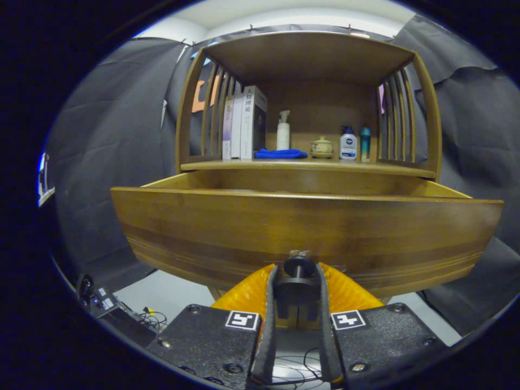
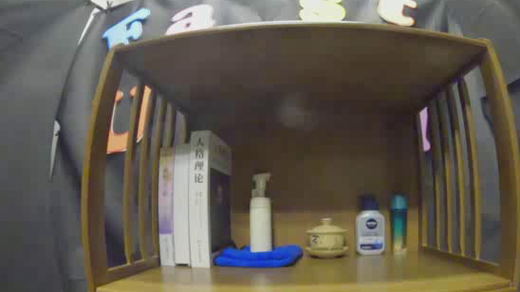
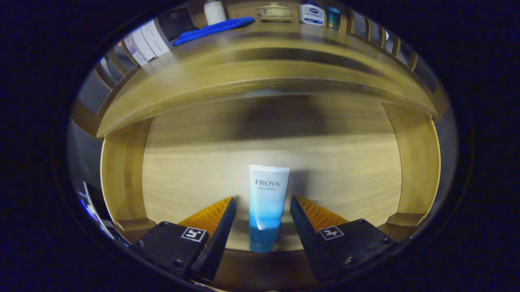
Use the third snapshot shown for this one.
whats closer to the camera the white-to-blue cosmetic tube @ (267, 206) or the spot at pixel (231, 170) the white-to-blue cosmetic tube @ (267, 206)
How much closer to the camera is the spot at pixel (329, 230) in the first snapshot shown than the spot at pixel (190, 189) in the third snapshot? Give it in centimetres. 2.9 cm
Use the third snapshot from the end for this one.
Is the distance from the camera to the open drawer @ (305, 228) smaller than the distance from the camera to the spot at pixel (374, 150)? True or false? true
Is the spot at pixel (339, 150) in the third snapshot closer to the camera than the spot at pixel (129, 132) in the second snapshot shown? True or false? true
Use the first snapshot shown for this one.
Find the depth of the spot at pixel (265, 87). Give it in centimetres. 57.2 cm
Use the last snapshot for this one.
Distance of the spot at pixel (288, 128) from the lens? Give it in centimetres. 16.8 cm
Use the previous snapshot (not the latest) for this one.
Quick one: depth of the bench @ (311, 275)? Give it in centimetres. 39.8 cm
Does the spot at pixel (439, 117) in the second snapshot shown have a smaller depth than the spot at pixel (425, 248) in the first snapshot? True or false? false
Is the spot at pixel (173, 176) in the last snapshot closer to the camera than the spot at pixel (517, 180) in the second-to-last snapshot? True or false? true
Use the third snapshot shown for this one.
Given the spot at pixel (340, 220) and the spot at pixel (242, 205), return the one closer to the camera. the spot at pixel (340, 220)
